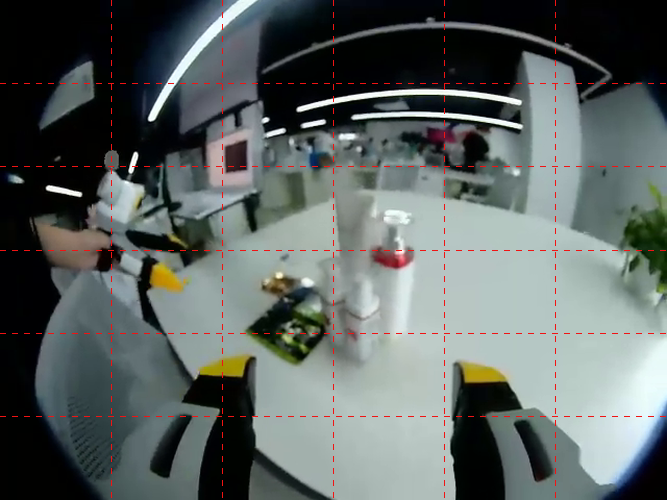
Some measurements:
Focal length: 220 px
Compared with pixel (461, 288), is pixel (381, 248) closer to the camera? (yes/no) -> Yes.
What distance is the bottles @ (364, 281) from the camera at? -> Approximately 0.21 m.
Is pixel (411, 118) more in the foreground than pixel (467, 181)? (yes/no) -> No.
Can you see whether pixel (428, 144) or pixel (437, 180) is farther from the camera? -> Pixel (428, 144).
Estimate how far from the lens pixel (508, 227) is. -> Approximately 0.65 m.
